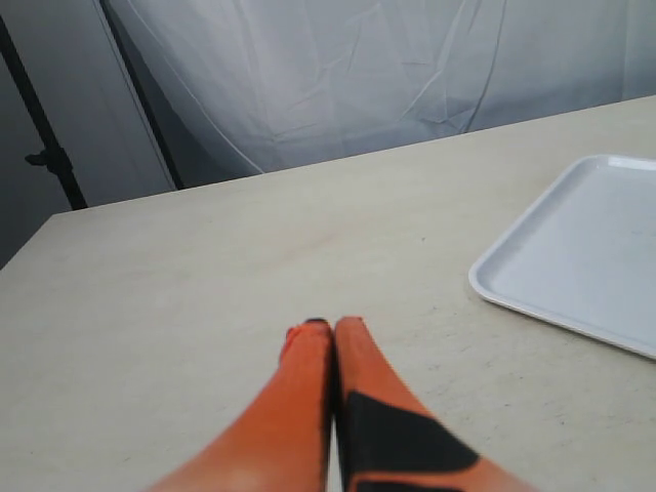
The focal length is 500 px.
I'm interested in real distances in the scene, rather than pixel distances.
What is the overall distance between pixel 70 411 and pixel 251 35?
52.9 cm

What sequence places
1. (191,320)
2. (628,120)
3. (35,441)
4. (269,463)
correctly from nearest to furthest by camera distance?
(269,463), (35,441), (191,320), (628,120)

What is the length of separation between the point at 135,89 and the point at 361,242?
49.7 centimetres

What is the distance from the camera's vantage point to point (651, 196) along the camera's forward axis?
1.602ft

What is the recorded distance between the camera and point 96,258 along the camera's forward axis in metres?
0.600

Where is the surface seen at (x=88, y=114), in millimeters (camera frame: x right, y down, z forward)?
(-409, -188, 876)

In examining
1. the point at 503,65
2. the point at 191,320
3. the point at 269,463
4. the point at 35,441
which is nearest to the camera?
the point at 269,463

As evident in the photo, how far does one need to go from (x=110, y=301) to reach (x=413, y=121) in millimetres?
503

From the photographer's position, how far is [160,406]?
1.243 feet

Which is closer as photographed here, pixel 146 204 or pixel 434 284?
pixel 434 284

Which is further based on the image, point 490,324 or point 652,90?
point 652,90

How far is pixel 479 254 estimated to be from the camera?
18.25 inches

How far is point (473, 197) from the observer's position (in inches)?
22.02

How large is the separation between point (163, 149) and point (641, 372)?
0.742m

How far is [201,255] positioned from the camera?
560 millimetres

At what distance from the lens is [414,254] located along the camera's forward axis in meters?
0.483

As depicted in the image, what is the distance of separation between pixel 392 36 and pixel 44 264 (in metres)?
0.545

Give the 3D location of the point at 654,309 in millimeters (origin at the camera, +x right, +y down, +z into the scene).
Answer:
(237, 62, 368)

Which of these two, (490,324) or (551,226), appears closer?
(490,324)

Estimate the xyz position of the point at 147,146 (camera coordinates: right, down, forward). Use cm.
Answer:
(-30.9, -13.3, 87.6)

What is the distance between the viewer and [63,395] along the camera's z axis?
409mm

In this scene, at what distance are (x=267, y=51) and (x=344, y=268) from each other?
389 mm

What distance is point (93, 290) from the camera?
54.0 centimetres
